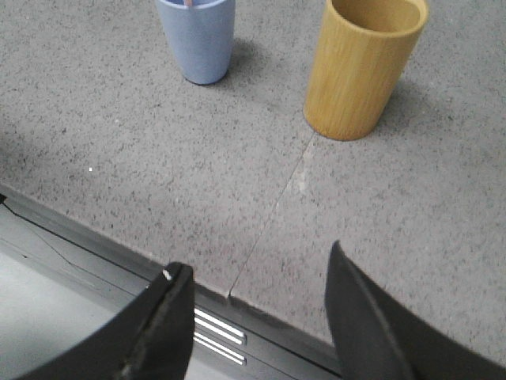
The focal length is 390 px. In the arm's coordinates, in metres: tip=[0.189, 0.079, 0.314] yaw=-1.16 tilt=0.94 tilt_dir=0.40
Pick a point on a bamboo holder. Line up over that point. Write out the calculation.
Bamboo holder: at (368, 36)
Going straight down, the gripper lands at: (259, 379)
Error right in the image ~ 0.086 m
Error up in the image ~ 0.211 m
Image right, in the arm's axes = (cos(yaw), sin(yaw)) = (cos(-1.16), sin(-1.16)) = (0.399, -0.917)
Image up, in the arm's axes = (-sin(yaw), cos(yaw)) = (0.917, 0.399)
Move = error right * image right + error up * image up = 0.086 * (0.399, -0.917) + 0.211 * (0.917, 0.399) = (0.228, 0.005) m
Goal = tip + move = (0.189, 0.079) + (0.228, 0.005) = (0.417, 0.084) m
Distance to move = sqrt(0.228**2 + 0.005**2) = 0.228 m
Lined up before the move (within 0.02 m)? 0.228 >= 0.02, so no
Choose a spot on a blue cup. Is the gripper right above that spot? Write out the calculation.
Blue cup: at (199, 29)
Going straight down, the gripper lands at: (259, 379)
Error right in the image ~ -0.049 m
Error up in the image ~ 0.279 m
Image right, in the arm's axes = (cos(yaw), sin(yaw)) = (cos(-1.16), sin(-1.16)) = (0.399, -0.917)
Image up, in the arm's axes = (-sin(yaw), cos(yaw)) = (0.917, 0.399)
Move = error right * image right + error up * image up = -0.049 * (0.399, -0.917) + 0.279 * (0.917, 0.399) = (0.236, 0.156) m
Goal = tip + move = (0.189, 0.079) + (0.236, 0.156) = (0.425, 0.235) m
Distance to move = sqrt(0.236**2 + 0.156**2) = 0.283 m
Lined up (within 0.02 m)? 0.283 >= 0.02, so no
